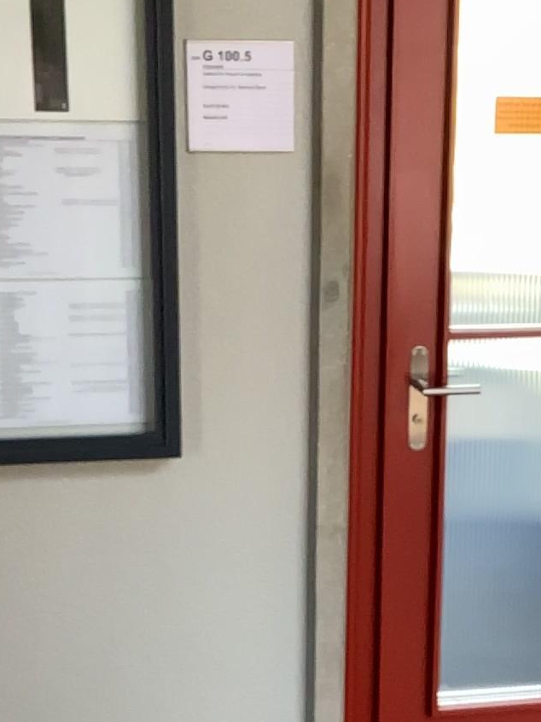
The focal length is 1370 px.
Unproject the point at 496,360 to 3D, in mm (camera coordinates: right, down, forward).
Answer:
(492, -1, 2957)

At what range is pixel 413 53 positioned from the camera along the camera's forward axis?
2820 mm

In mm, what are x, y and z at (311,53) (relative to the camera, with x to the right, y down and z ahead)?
(82, -616, 2761)

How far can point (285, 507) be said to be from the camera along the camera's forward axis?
115 inches

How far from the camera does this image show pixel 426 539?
119 inches

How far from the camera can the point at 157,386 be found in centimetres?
281

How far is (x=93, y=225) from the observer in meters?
2.74

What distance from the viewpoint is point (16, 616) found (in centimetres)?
288

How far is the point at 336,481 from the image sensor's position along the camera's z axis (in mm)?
3001

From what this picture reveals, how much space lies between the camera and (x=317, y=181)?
283 centimetres

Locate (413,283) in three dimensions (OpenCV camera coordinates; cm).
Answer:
(31, -16, 291)

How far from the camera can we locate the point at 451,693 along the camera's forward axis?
312cm
